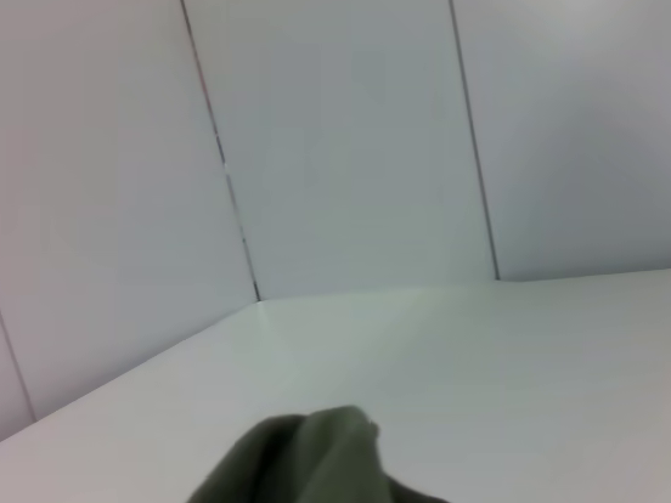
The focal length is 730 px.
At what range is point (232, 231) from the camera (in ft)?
3.804

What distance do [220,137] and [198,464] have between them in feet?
2.073

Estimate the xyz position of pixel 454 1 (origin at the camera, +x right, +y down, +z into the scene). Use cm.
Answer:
(14.3, -30.1, 89.6)

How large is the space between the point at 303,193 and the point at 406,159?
0.182m

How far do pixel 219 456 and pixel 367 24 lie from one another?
59.0 cm

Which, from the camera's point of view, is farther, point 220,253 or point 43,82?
point 220,253

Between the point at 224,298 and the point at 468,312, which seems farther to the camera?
the point at 224,298

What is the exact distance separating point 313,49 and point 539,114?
0.324 metres

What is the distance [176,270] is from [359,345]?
34.0cm

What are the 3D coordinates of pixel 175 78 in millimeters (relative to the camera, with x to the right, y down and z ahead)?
(-230, -249, 1080)

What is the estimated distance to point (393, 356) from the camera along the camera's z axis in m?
0.788

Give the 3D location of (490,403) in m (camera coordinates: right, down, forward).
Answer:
(0.128, 0.126, 0.605)

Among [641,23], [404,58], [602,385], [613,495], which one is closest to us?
[613,495]

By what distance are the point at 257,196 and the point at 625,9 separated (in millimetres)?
581

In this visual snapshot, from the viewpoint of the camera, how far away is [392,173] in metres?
1.012

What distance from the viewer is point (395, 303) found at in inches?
39.48

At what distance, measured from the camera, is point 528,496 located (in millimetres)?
452

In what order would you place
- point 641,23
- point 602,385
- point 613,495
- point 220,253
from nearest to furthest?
point 613,495 < point 602,385 < point 641,23 < point 220,253

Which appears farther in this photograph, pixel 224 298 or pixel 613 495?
pixel 224 298

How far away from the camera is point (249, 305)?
1192mm

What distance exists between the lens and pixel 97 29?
97.8 centimetres

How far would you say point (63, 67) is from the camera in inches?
36.83

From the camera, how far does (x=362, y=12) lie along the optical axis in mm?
960
